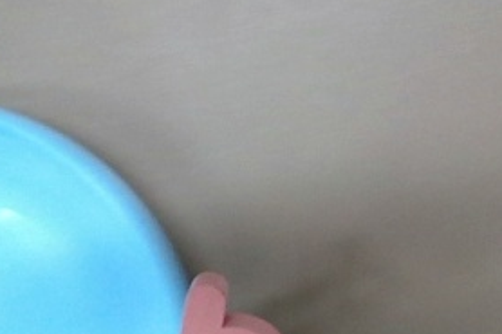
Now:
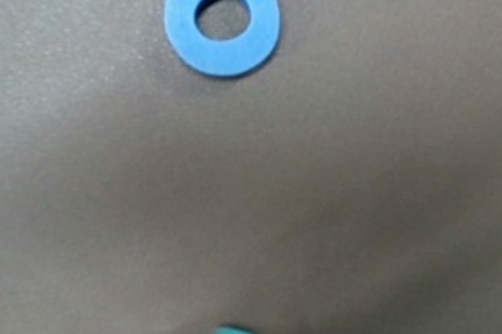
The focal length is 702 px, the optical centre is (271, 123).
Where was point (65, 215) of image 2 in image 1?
out of view
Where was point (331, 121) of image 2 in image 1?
out of view
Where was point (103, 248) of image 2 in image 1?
out of view
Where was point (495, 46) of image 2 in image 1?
out of view
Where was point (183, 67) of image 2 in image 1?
out of view
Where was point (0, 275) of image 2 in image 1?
out of view
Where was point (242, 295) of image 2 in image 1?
out of view
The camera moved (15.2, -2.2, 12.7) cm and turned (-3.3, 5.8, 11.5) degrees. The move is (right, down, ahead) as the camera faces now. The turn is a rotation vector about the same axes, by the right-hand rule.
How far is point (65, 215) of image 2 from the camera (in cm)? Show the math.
Same point in image 1: out of view, so can't triangulate
Depth by eye: about 15.4 cm
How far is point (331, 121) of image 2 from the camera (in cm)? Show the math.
Same point in image 1: out of view, so can't triangulate
Depth by eye: about 15.8 cm
